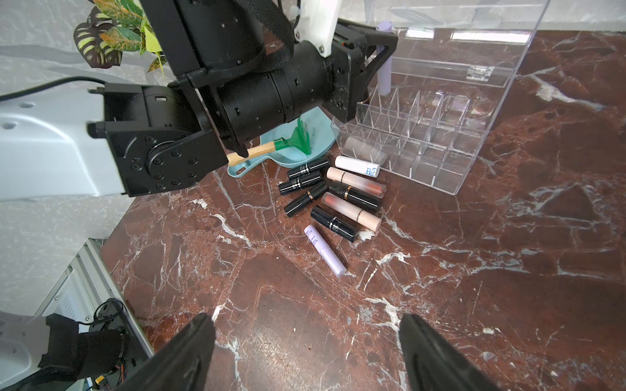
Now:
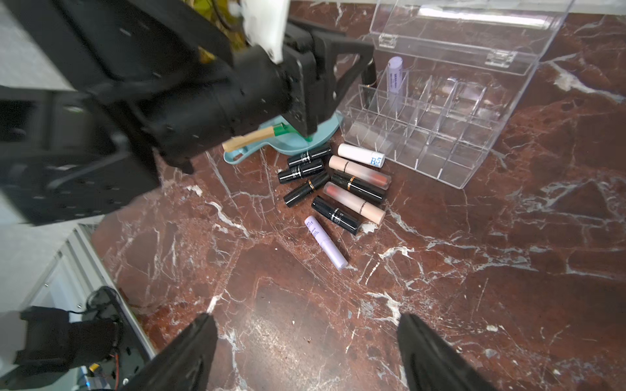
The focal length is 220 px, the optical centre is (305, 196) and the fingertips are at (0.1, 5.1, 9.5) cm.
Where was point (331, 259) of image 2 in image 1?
[331, 266]
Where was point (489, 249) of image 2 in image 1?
[482, 253]
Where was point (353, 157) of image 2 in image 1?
[349, 168]
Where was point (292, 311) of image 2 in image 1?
[293, 318]
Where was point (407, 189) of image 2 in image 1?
[401, 197]
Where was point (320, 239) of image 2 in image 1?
[319, 247]
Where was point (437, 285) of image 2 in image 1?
[433, 289]
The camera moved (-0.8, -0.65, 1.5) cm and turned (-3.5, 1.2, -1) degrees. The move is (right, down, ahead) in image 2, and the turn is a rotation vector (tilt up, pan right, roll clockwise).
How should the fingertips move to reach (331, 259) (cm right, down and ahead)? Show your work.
In image 1: (331, 266)
Lens distortion: small
Corrected for the turn = (331, 266) rotated by (3.5, -1.2, 1) degrees = (325, 252)
Parallax in y = 252 − 259 = -7 px, too small to triangulate
Depth ≈ 29.6 cm
Right of the camera ≈ 3.5 cm
Down from the camera ≈ 7.8 cm
From the fingertips = (right, down, depth) − fingertips = (3.5, 7.8, 29.6) − (0.1, 5.1, 9.5) = (3.4, 2.7, 20.1) cm
Between the fingers? no
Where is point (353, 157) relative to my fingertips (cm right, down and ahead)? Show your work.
In image 1: (349, 168)
Lens distortion: small
Corrected for the turn = (349, 168) rotated by (3.5, -1.2, 1) degrees = (345, 155)
Parallax in x = 345 − 353 = -8 px, too small to triangulate
Depth ≈ 33.0 cm
Right of the camera ≈ 7.1 cm
Down from the camera ≈ -5.5 cm
From the fingertips = (right, down, depth) − fingertips = (7.1, -5.5, 33.0) − (0.1, 5.1, 9.5) = (7.0, -10.6, 23.5) cm
Between the fingers? no
